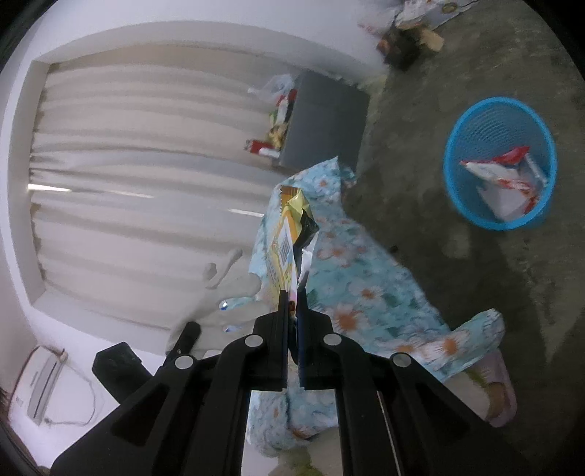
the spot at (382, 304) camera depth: 301 millimetres.
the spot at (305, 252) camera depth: 114 millimetres.
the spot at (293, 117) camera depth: 978 millimetres.
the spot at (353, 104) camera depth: 1019 millimetres.
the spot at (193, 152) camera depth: 1231 millimetres.
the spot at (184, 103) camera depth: 1108 millimetres.
